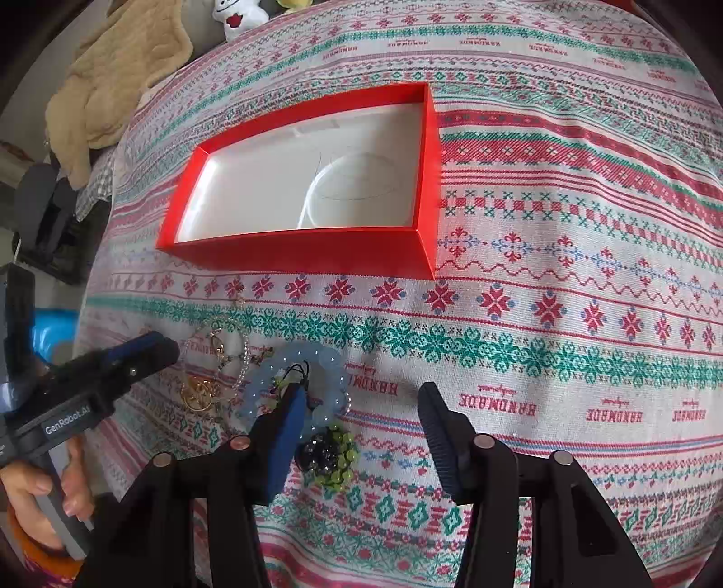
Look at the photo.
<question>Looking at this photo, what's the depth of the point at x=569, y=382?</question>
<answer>Depth: 107 millimetres.</answer>
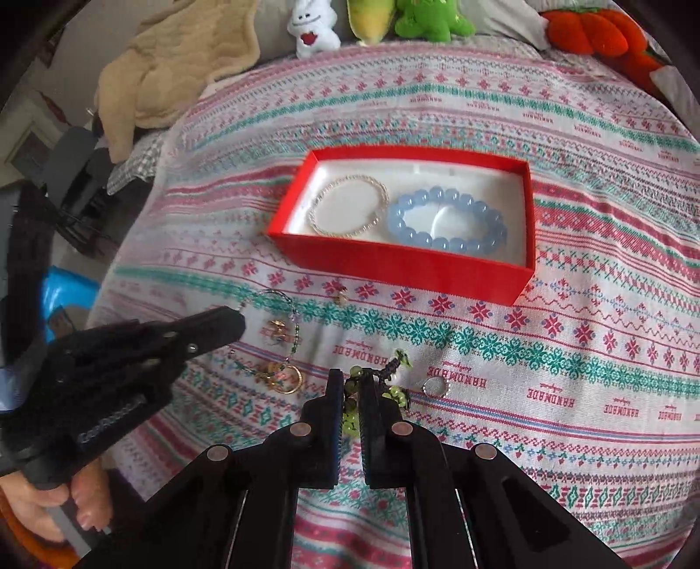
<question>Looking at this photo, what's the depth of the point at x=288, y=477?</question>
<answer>Depth: 60 millimetres.</answer>
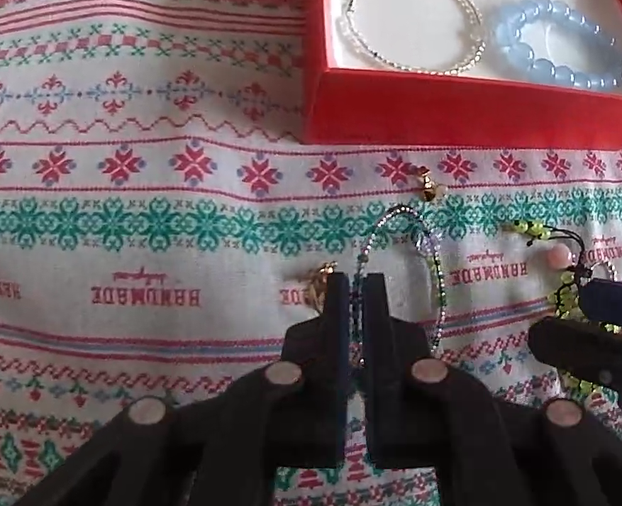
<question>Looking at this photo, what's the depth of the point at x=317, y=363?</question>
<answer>Depth: 88 millimetres.</answer>
